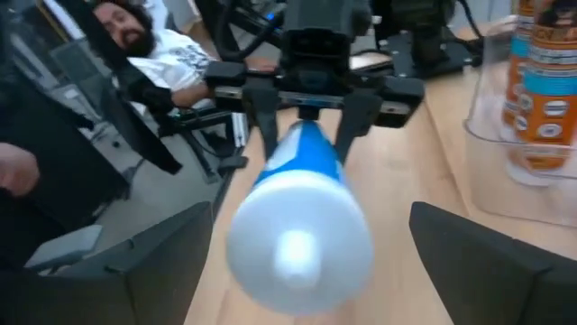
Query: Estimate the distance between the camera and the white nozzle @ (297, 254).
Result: 3in
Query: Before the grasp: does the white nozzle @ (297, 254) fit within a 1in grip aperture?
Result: yes
